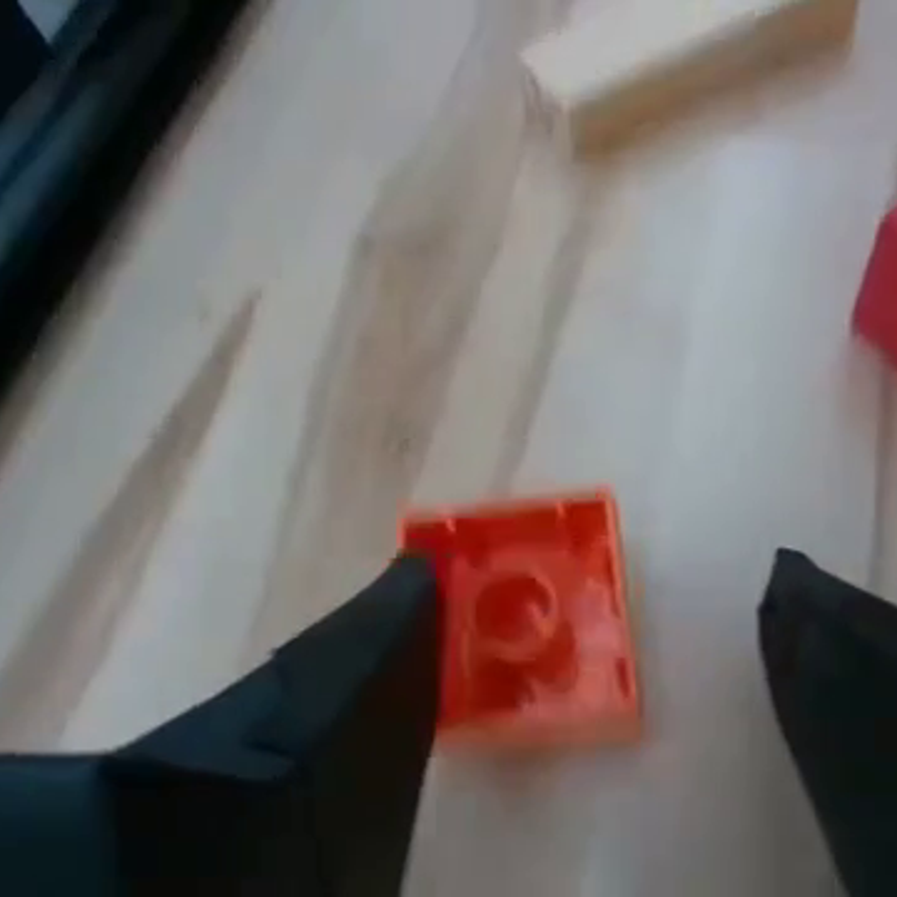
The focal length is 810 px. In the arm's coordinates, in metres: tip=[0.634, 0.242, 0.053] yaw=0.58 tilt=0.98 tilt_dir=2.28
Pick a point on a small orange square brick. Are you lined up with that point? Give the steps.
Small orange square brick: pixel (522, 619)
Spot straight below the gripper: (600, 606)
Offset right in the picture ≈ -0.011 m
Offset up in the picture ≈ -0.001 m
Picture right, in the arm's axes = (cos(yaw), sin(yaw)) = (cos(0.58), sin(0.58)) = (0.836, 0.548)
Picture up, in the arm's axes = (-sin(yaw), cos(yaw)) = (-0.548, 0.836)
Move = offset right * picture right + offset up * picture up = -0.011 * (0.836, 0.548) + (-0.001) * (-0.548, 0.836) = (-0.009, -0.007) m
Goal = tip + move = (0.634, 0.242) + (-0.009, -0.007) = (0.625, 0.235) m
Distance to move = sqrt((-0.009)^2 + (-0.007)^2) = 0.011 m
Lined up (within 0.02 m)? 0.011 < 0.02, so yes
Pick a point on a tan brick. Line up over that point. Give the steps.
Tan brick: pixel (678, 58)
Spot straight below the gripper: (600, 606)
Offset right in the picture ≈ 0.025 m
Offset up in the picture ≈ 0.124 m
Picture right, in the arm's axes = (cos(yaw), sin(yaw)) = (cos(0.58), sin(0.58)) = (0.836, 0.548)
Picture up, in the arm's axes = (-sin(yaw), cos(yaw)) = (-0.548, 0.836)
Move = offset right * picture right + offset up * picture up = 0.025 * (0.836, 0.548) + 0.124 * (-0.548, 0.836) = (-0.047, 0.117) m
Goal = tip + move = (0.634, 0.242) + (-0.047, 0.117) = (0.587, 0.359) m
Distance to move = sqrt((-0.047)^2 + 0.117^2) = 0.126 m
Lined up already (within 0.02 m)? 0.126 >= 0.02, so no
